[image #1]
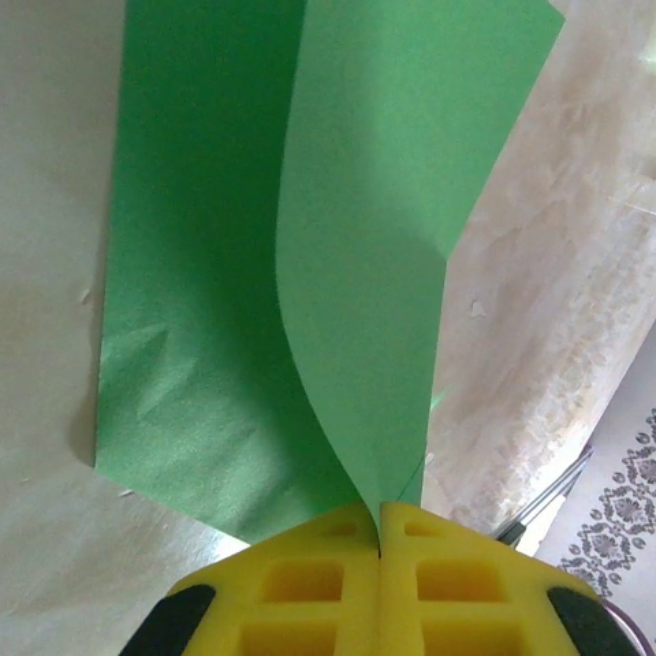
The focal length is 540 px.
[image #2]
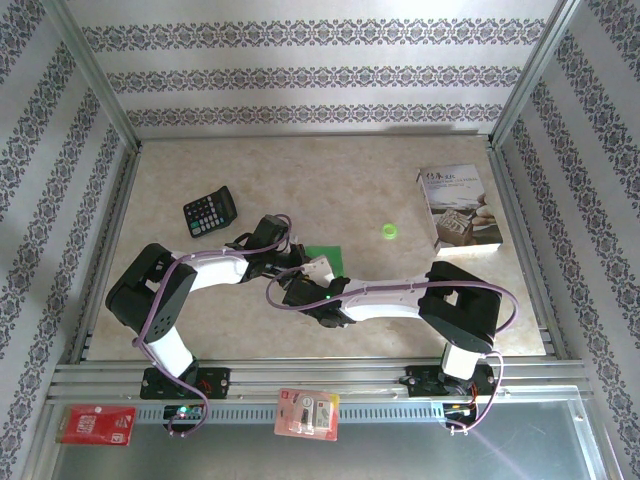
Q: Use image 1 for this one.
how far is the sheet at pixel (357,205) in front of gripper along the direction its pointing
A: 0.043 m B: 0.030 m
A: A: 0.043 m
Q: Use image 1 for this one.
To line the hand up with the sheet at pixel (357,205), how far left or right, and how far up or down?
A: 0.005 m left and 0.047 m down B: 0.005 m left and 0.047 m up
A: B: 0.005 m left and 0.047 m up
